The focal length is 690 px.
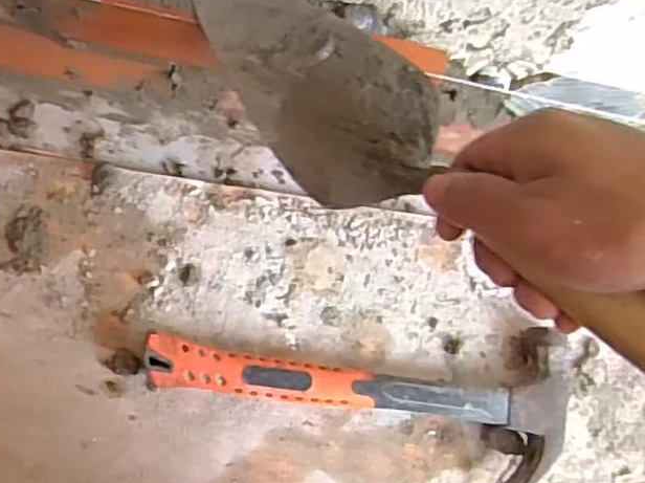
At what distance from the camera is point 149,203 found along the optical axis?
1.613 feet

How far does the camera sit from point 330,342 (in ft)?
1.685

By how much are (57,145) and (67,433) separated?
0.670 feet

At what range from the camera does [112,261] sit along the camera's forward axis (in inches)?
18.89

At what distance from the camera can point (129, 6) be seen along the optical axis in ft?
1.237

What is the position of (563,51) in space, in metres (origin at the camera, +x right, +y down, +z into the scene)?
(0.145, -0.114, 0.447)

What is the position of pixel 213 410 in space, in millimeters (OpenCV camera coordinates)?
(-78, 121, 484)

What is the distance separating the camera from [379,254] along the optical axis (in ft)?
1.747

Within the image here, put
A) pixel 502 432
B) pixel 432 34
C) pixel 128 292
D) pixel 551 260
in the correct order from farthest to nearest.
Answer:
pixel 502 432, pixel 128 292, pixel 432 34, pixel 551 260

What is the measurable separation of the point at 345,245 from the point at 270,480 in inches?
7.13

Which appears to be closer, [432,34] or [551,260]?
[551,260]

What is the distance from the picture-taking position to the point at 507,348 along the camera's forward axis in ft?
1.798

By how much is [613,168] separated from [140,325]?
1.088 ft

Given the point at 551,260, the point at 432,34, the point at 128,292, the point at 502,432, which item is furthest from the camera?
the point at 502,432

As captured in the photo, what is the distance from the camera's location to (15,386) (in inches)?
17.85

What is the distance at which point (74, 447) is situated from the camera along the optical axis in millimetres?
457

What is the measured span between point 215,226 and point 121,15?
167 mm

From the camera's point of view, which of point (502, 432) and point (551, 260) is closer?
point (551, 260)

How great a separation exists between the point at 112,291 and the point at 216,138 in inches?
5.44

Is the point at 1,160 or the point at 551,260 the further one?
the point at 1,160

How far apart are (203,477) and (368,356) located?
0.149 m

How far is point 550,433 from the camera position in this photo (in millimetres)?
507

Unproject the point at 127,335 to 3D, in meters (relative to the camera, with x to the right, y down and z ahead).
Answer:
(-0.138, 0.066, 0.475)
